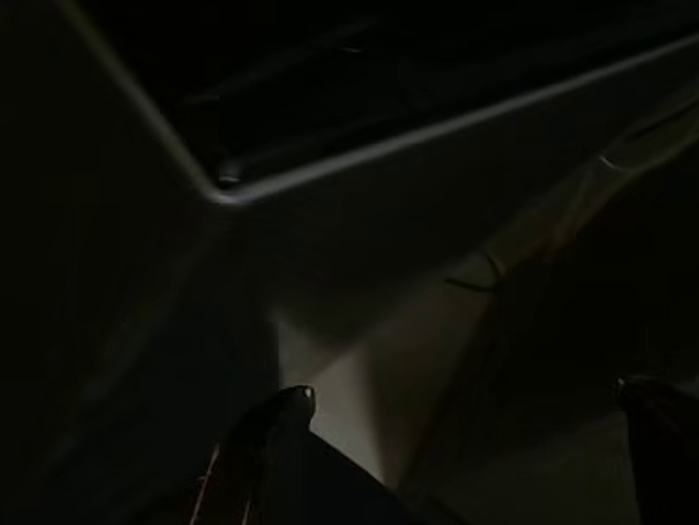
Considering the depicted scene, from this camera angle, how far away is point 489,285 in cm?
88.3

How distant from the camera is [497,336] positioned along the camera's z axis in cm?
86.2

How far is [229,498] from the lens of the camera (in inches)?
3.16

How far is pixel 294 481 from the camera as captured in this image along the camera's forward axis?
90 millimetres

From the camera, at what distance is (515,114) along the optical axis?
16.5 cm

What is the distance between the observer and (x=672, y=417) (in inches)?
3.53

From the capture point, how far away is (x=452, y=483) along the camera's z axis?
0.913 m

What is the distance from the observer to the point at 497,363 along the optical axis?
33.58 inches

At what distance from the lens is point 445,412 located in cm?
93.0
